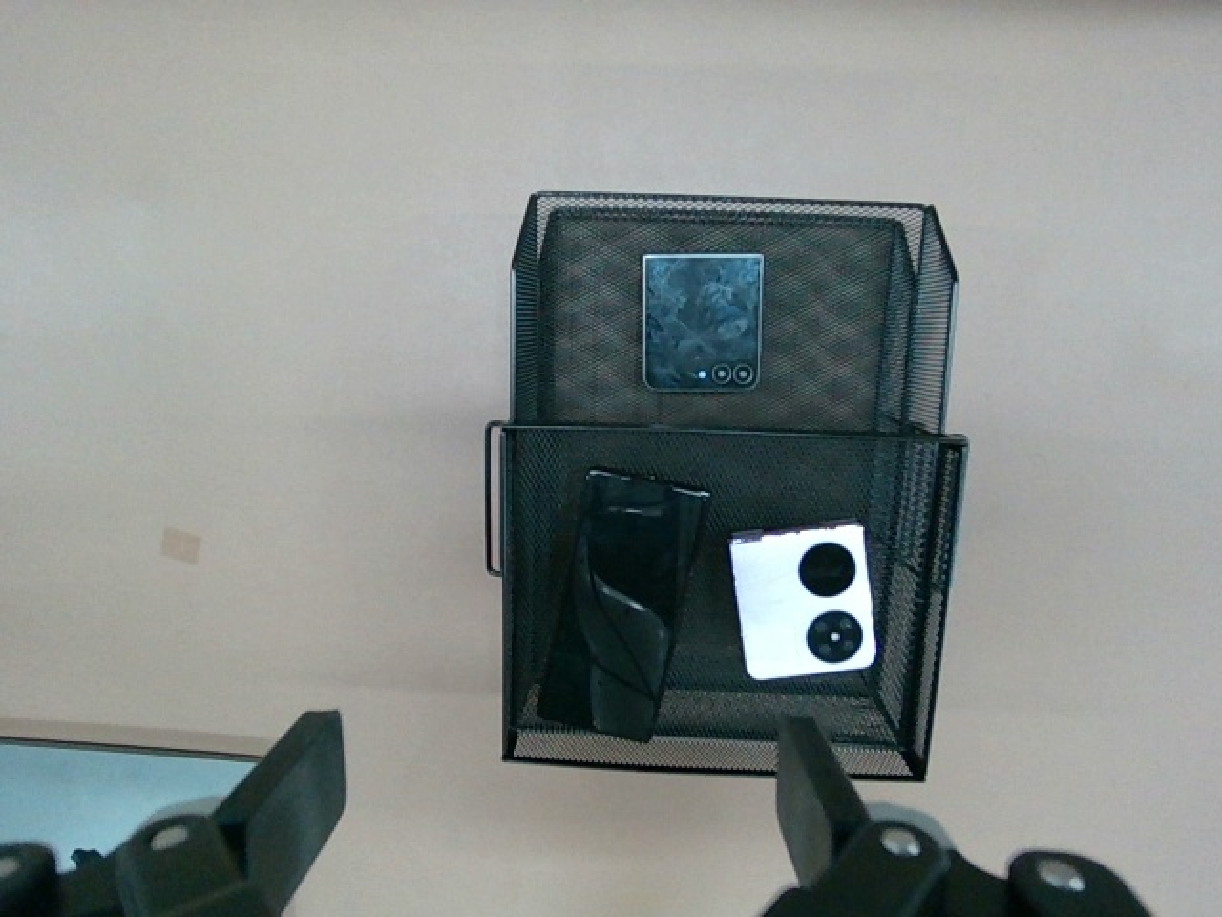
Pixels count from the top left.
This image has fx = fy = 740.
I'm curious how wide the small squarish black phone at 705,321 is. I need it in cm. 7.8 cm
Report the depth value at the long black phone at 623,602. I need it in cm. 42.5 cm
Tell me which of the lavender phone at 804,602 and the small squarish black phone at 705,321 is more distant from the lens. The small squarish black phone
